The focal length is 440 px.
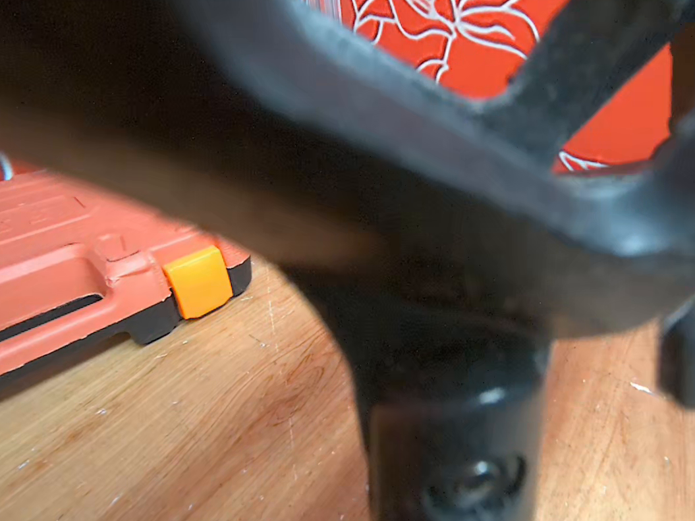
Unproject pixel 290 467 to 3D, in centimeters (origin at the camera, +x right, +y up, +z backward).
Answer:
(-2.7, -10.0, -23.7)

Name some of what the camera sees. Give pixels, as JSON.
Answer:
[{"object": "short post", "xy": [450, 430]}]

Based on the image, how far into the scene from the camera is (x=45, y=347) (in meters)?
0.283

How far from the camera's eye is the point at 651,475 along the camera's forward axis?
197 mm

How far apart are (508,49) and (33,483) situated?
59.9 cm

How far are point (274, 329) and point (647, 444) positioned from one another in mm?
246

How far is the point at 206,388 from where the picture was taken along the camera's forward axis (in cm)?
29.0

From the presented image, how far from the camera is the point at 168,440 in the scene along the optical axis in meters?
0.263

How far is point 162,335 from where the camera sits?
1.080ft

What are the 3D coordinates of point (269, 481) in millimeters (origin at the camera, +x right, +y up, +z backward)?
(-36, -104, -233)

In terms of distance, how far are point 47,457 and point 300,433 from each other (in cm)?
12.5

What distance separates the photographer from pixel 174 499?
0.767 feet

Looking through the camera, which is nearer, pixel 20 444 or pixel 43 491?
pixel 43 491

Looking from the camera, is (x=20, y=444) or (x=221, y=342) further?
(x=221, y=342)

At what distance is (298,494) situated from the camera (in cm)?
22.4

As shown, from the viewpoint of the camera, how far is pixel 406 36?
0.659 meters

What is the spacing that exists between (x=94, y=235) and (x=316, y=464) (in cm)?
20.5

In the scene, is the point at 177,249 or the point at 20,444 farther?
the point at 177,249
